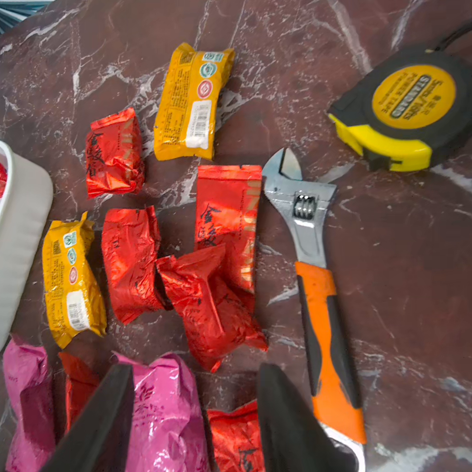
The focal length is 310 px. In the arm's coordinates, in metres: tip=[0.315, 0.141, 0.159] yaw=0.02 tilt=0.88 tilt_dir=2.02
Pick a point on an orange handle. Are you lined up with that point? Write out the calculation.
Orange handle: at (337, 406)
Going straight down, the gripper lands at: (286, 341)
Error right in the picture ≈ 0.030 m
Error up in the picture ≈ -0.033 m
Picture right, in the arm's axes = (cos(yaw), sin(yaw)) = (cos(0.02), sin(0.02)) = (1.000, 0.020)
Picture up, in the arm's axes = (-sin(yaw), cos(yaw)) = (-0.020, 1.000)
Move = error right × picture right + error up × picture up = 0.030 × (1.000, 0.020) + (-0.033) × (-0.020, 1.000) = (0.031, -0.032) m
New position = tip + move = (0.315, 0.141) + (0.031, -0.032) = (0.346, 0.109) m
Distance to move = √(0.031² + (-0.032)²) = 0.045 m
Lined up (within 0.02 m)? 0.045 ≥ 0.02, so no
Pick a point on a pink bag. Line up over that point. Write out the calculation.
Pink bag: at (168, 434)
Going straight down, the gripper lands at: (286, 341)
Error right in the picture ≈ -0.073 m
Error up in the picture ≈ -0.054 m
Picture right, in the arm's axes = (cos(yaw), sin(yaw)) = (cos(0.02), sin(0.02)) = (1.000, 0.020)
Picture up, in the arm's axes = (-sin(yaw), cos(yaw)) = (-0.020, 1.000)
Move = error right × picture right + error up × picture up = -0.073 × (1.000, 0.020) + (-0.054) × (-0.020, 1.000) = (-0.072, -0.055) m
New position = tip + move = (0.315, 0.141) + (-0.072, -0.055) = (0.243, 0.086) m
Distance to move = √((-0.072)² + (-0.055)²) = 0.091 m
Lined up to begin with (within 0.02 m)? 0.091 ≥ 0.02, so no
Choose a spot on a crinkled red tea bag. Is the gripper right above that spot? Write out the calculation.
Crinkled red tea bag: at (219, 323)
Going straight down, the gripper lands at: (286, 341)
Error right in the picture ≈ -0.033 m
Error up in the picture ≈ 0.012 m
Picture right, in the arm's axes = (cos(yaw), sin(yaw)) = (cos(0.02), sin(0.02)) = (1.000, 0.020)
Picture up, in the arm's axes = (-sin(yaw), cos(yaw)) = (-0.020, 1.000)
Move = error right × picture right + error up × picture up = -0.033 × (1.000, 0.020) + 0.012 × (-0.020, 1.000) = (-0.033, 0.011) m
New position = tip + move = (0.315, 0.141) + (-0.033, 0.011) = (0.282, 0.152) m
Distance to move = √((-0.033)² + 0.011²) = 0.035 m
Lined up (within 0.02 m)? 0.035 ≥ 0.02, so no
